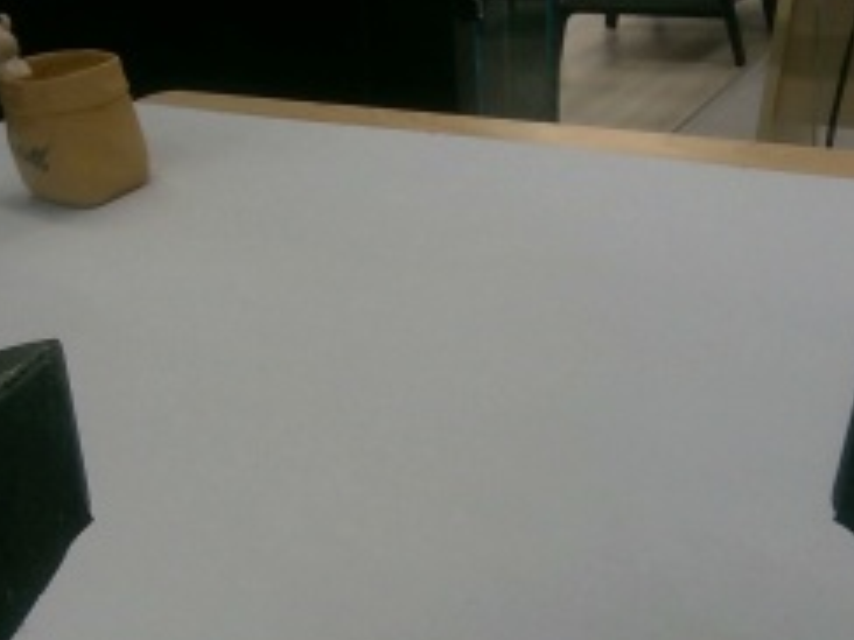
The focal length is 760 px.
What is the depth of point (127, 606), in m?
0.21
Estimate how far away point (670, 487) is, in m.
0.22
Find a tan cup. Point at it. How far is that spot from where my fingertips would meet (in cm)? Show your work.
Where the fingertips would meet: pixel (464, 428), depth ≈ 11.2 cm
Tan cup: pixel (78, 148), depth ≈ 44.8 cm
Ahead = object depth − fingertip depth = 44.8 − 11.2 = 33.6 cm
Right of the fingertips ≈ -20.1 cm
Down from the fingertips ≈ -14.6 cm
Distance = √(ahead² + right² + down²) = √(33.6² + (-20.1)² + (-14.6)²) = 41.8 cm
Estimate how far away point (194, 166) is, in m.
0.52
